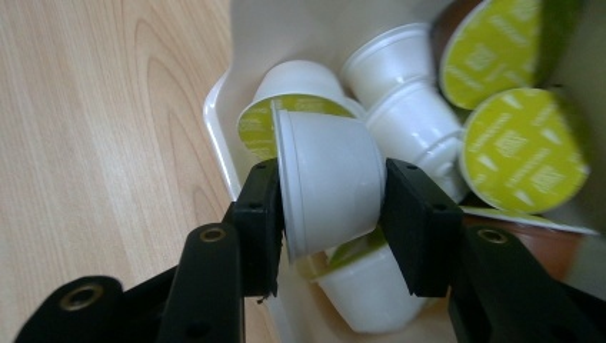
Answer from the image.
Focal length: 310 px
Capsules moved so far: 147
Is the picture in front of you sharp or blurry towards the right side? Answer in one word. Blurry
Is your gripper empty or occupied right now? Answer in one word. Occupied
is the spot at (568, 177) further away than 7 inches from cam No
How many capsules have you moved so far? 147 capsules
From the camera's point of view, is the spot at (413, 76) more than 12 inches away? No
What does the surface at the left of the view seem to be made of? Light wood or wood-look laminate
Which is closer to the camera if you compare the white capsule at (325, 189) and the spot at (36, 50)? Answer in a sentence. It's the white capsule at (325, 189).
